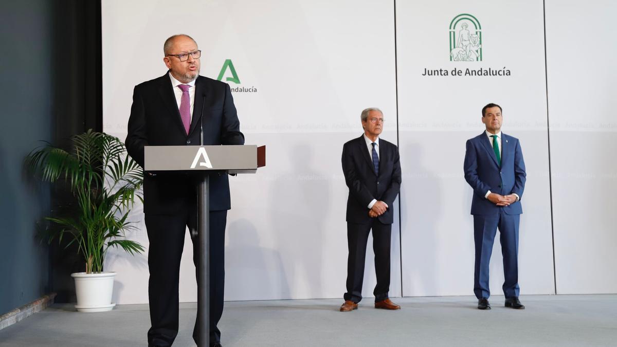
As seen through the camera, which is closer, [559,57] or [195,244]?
[195,244]

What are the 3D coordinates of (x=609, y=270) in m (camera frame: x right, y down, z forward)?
(3.00, 0.96, 6.23)

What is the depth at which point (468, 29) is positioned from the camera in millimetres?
6324

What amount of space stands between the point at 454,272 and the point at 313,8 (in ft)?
9.68

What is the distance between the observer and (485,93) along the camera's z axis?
248 inches

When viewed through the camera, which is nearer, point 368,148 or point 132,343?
point 132,343

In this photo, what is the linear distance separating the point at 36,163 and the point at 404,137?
3.37 m

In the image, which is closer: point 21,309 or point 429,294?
point 21,309

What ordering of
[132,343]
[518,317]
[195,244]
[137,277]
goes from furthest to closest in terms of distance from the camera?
[137,277] > [518,317] > [132,343] > [195,244]

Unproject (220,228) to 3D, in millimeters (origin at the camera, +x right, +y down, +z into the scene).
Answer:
(-463, 291, 3303)

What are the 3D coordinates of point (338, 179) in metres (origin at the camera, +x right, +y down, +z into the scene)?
(0.29, 0.06, 6.12)

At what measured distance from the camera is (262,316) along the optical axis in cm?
492

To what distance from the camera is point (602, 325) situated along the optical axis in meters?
4.27

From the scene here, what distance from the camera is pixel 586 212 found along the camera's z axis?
6273 millimetres

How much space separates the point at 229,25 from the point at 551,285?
4088 mm

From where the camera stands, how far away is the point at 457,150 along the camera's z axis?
623 cm

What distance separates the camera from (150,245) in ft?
10.7

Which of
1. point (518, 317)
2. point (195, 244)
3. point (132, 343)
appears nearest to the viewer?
point (195, 244)

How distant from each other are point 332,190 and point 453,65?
176cm

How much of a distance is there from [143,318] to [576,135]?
4.52m

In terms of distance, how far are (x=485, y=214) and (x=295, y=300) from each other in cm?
198

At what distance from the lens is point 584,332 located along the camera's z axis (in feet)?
13.1

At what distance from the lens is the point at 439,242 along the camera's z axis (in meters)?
6.17
